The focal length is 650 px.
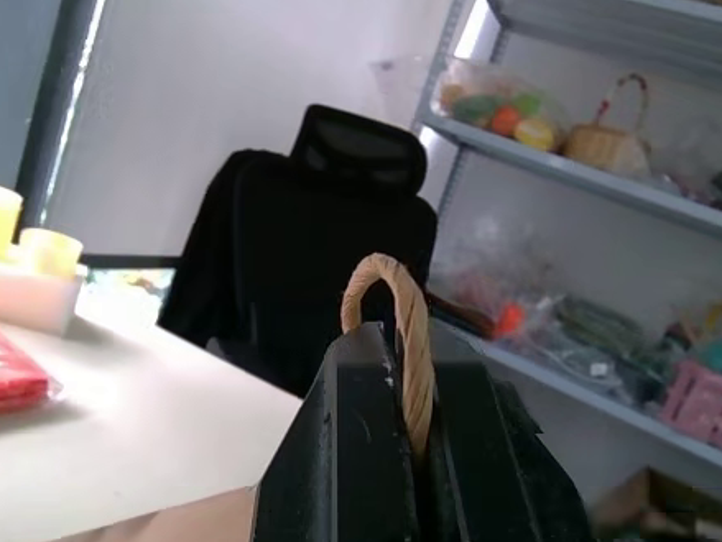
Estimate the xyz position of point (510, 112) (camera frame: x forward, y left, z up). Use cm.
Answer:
(158.2, -35.3, 37.6)

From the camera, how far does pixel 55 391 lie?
0.528 metres

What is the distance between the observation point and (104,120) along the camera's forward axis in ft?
3.360

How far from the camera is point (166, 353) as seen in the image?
72.2 cm

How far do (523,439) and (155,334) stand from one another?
746 mm

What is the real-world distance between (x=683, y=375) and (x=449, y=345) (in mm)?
1544

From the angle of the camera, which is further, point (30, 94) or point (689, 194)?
point (689, 194)

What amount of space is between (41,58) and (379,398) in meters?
1.028

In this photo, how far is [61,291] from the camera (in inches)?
25.36

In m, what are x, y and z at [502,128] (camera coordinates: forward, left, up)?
(1.584, -0.334, 0.338)

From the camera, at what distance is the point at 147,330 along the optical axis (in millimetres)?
760

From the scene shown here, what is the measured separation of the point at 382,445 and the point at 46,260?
0.666 metres

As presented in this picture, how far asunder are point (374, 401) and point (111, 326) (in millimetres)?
729

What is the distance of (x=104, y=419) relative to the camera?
1.703 ft

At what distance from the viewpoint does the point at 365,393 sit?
0.069m

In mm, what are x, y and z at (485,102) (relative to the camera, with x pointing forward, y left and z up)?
(1612, -300, 408)

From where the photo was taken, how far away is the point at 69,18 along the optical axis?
3.038 feet

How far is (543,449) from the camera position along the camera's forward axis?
6.7 centimetres

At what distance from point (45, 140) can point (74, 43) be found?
0.148 meters
